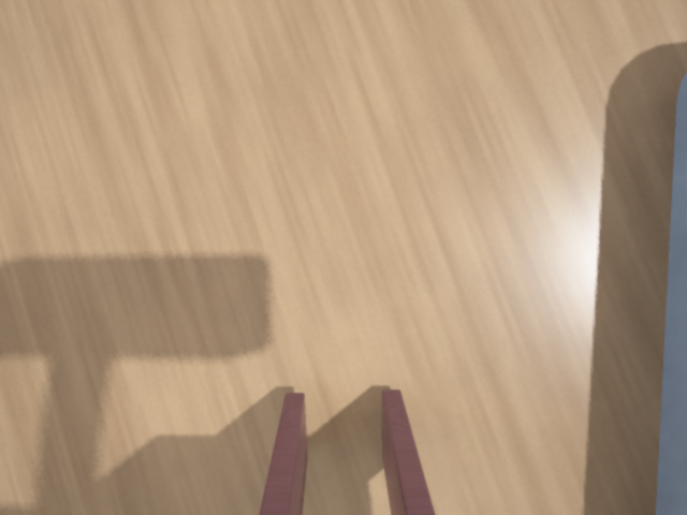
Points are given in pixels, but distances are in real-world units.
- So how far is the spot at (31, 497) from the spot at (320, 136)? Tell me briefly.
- Around 12.6 centimetres.
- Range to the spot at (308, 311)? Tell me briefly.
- Maybe 12.5 centimetres.
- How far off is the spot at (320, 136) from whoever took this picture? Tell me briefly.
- Roughly 12.7 centimetres.
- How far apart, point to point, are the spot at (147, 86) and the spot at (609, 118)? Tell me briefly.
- About 12.1 centimetres apart.
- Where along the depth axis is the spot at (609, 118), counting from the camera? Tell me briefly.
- Roughly 11.8 centimetres.
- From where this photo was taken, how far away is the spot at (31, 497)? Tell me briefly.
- Around 13.3 centimetres.
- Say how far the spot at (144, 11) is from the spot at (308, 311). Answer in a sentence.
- That's roughly 9.6 centimetres.
